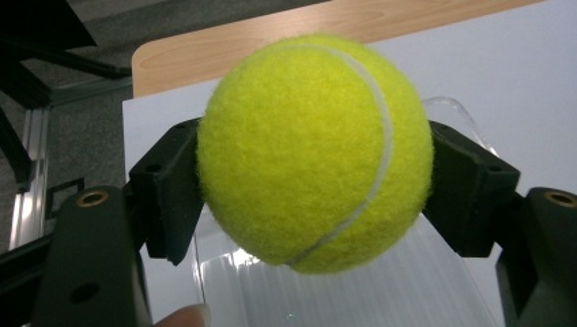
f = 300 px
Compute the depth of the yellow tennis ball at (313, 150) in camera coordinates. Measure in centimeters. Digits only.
5.9

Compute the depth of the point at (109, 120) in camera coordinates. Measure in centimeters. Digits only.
109.7

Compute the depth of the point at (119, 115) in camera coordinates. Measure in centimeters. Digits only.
110.8

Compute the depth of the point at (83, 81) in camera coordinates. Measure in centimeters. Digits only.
117.5

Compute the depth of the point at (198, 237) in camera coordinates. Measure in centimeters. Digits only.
20.8

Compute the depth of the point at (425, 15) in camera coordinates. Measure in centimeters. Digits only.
34.3

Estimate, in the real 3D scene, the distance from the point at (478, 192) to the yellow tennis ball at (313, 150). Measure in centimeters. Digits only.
4.5

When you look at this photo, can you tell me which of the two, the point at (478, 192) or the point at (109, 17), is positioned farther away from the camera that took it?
point at (109, 17)

